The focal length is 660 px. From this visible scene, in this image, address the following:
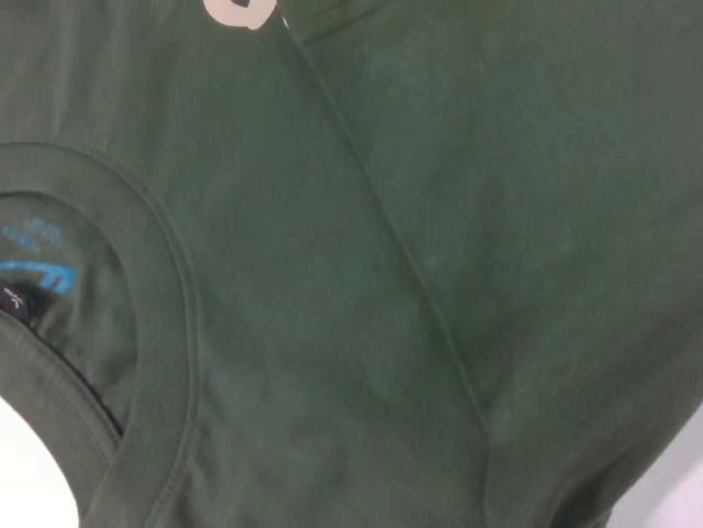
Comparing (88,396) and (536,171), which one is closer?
(536,171)

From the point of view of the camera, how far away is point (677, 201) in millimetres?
202

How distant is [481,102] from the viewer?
0.22 meters

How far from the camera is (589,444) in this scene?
19.8 cm

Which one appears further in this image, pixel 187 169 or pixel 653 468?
pixel 187 169

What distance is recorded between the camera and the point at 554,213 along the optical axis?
0.696ft

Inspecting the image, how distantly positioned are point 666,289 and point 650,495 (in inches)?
2.39

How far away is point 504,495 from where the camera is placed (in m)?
0.20

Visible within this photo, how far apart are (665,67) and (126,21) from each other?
0.655ft

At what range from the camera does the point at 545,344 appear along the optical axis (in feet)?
0.68

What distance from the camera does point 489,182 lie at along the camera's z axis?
21.9 centimetres

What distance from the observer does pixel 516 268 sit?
0.21 meters

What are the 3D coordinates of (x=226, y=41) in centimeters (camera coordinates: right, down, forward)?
(-5.0, -8.5, 25.4)

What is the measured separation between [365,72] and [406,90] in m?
0.02

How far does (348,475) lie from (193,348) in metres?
0.07

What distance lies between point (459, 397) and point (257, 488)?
0.250ft

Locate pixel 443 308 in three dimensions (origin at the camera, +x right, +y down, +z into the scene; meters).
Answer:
(0.028, 0.014, 0.218)

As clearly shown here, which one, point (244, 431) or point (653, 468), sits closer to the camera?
point (653, 468)

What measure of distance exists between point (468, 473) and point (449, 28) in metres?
0.15

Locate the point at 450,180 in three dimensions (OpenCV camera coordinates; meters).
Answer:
(0.031, -0.029, 0.223)

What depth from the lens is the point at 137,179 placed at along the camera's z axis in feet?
0.84
